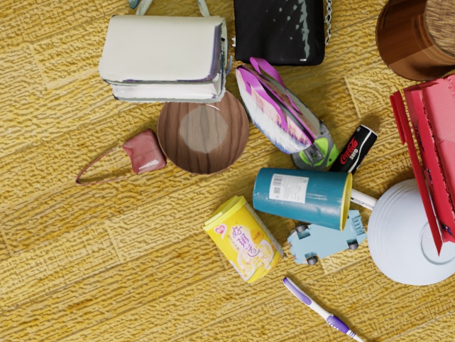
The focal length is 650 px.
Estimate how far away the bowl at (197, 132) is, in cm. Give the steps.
Edges: (156, 132), (249, 132)
True size ≈ 12.3 cm
Size in pixels = 249 − 156 = 93 px
Distance = focal length × true size ÷ size in pixels = 650 × 12.3 ÷ 93 = 86.0 cm
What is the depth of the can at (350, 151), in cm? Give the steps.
Edges: (369, 127), (340, 172)
True size ≈ 7.4 cm
Size in pixels = √((369 − 340)² + (172 − 127)²) = 54 px
Distance = focal length × true size ÷ size in pixels = 650 × 7.4 ÷ 54 = 89.1 cm
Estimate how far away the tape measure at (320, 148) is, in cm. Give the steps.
Edges: (328, 129), (296, 167)
True size ≈ 6.7 cm
Size in pixels = √((328 − 296)² + (167 − 129)²) = 50 px
Distance = focal length × true size ÷ size in pixels = 650 × 6.7 ÷ 50 = 87.1 cm
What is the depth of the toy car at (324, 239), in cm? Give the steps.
Edges: (289, 249), (364, 228)
True size ≈ 10.8 cm
Size in pixels = √((364 − 289)² + (249 − 228)²) = 78 px
Distance = focal length × true size ÷ size in pixels = 650 × 10.8 ÷ 78 = 90.0 cm
